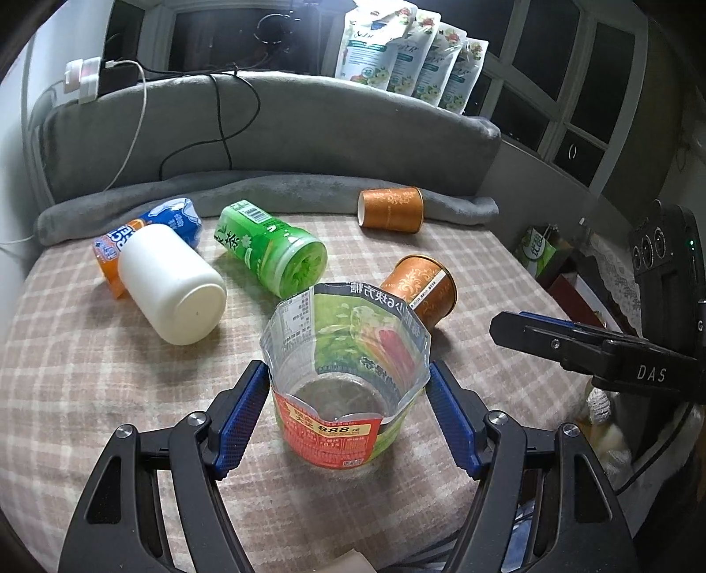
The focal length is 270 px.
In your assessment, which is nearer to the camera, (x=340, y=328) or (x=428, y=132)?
(x=340, y=328)

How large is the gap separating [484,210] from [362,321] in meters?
0.446

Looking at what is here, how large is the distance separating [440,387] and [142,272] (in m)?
0.207

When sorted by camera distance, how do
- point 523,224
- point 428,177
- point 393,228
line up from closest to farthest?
point 393,228
point 428,177
point 523,224

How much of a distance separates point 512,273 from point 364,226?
0.256 m

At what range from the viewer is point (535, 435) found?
6.4 cm

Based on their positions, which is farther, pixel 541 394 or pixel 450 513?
pixel 541 394

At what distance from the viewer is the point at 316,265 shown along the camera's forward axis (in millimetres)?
246

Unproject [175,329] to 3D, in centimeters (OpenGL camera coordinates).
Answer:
(-12.4, -2.5, -16.6)

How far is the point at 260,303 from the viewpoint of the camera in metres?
0.247

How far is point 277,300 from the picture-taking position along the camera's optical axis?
0.834ft

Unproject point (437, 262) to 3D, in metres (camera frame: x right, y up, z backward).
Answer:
(0.079, 0.027, -0.234)

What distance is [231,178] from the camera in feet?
1.054

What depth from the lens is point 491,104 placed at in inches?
40.32

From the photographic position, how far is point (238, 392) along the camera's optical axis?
0.289 ft

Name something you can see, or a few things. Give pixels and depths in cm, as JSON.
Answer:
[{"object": "green bottle", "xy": [269, 251], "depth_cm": 21.9}, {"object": "grey cushion", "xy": [265, 132], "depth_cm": 30.6}, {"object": "white bottle", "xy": [172, 281], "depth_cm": 15.7}, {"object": "blue-orange bottle", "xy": [175, 215], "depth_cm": 22.2}]

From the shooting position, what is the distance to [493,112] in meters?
1.083

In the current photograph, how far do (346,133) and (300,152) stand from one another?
7.1 cm
